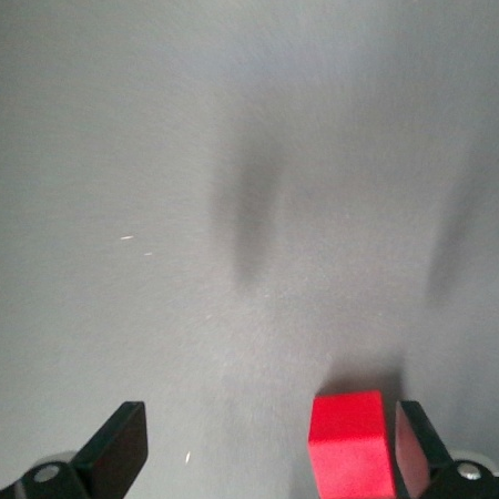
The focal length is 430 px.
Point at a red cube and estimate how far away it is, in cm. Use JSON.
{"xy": [348, 446], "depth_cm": 18.5}
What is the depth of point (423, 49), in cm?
17.6
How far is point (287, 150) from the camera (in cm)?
19.3
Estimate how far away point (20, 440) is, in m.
0.254
